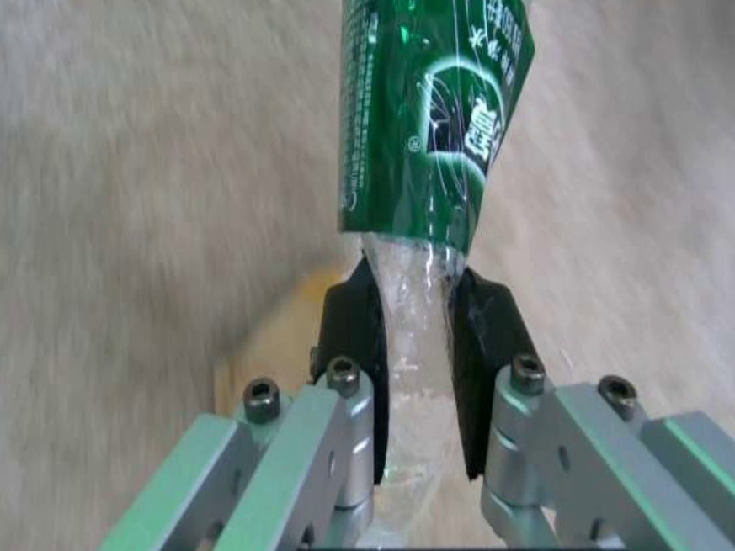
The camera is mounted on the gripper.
Relative to the camera, the point at (48,114) sits at a depth of 19 centimetres.
In this photo, of the point at (93,53) and the point at (360,288), the one closer to the camera is the point at (360,288).
The range from the camera to the point at (159,65) is 21 centimetres.
